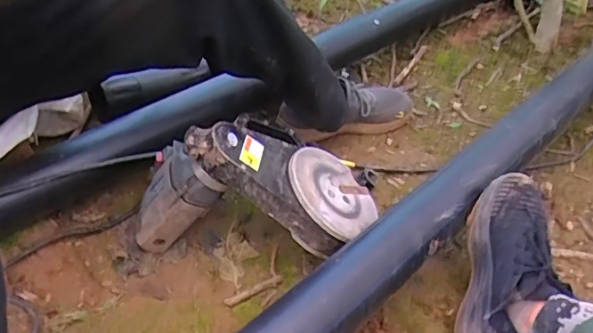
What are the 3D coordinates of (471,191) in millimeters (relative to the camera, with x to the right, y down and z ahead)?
(261, 38, 793)

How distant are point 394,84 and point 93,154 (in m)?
0.683

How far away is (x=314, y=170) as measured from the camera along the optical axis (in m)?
0.802

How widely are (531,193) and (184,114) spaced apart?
561 mm

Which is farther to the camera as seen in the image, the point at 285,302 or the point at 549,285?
the point at 549,285

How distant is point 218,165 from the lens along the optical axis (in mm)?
698

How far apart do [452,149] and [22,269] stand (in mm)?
802

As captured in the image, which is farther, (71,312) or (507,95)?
(507,95)

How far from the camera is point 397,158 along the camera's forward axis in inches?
41.19

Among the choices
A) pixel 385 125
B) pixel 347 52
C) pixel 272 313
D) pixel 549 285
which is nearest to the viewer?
pixel 272 313

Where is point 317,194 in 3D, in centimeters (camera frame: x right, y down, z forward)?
(3.0, 4.0, 76.2)

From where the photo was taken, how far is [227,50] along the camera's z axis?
2.428 feet

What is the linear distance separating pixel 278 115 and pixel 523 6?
81.1cm

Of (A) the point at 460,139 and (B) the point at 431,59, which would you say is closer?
(A) the point at 460,139

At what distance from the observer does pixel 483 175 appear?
2.730ft

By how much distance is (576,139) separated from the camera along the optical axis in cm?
114.2

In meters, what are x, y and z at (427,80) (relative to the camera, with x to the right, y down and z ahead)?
(0.303, -0.198, 1.226)

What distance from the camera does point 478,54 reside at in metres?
1.328

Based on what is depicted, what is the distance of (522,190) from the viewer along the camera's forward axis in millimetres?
753

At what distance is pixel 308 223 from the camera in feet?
2.406

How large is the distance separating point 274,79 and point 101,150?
295 millimetres

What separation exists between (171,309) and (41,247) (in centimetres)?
22.5

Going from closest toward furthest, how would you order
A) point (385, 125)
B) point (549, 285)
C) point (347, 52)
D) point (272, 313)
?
point (272, 313), point (549, 285), point (385, 125), point (347, 52)
